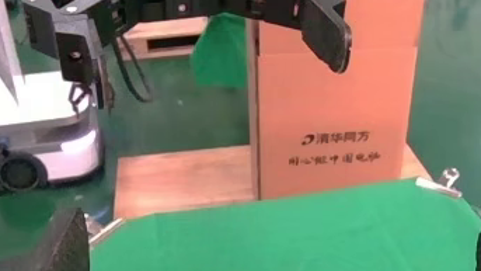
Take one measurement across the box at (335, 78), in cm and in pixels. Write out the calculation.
Actual size ≈ 41.2 cm
Endpoints: (250, 80), (413, 77)
Size in pixels = √((413 - 250)² + (80 - 77)²) = 163 px
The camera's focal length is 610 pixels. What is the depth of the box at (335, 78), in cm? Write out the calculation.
Depth = focal length · actual size / size in pixels = 610 · 41.2 / 163 = 154.2 cm
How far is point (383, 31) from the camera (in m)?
1.471
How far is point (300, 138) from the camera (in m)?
1.640
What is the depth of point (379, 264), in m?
0.847
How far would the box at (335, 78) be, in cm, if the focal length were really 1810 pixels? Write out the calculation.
Depth = focal length · actual size / size in pixels = 1810 · 41.2 / 163 = 457.5 cm
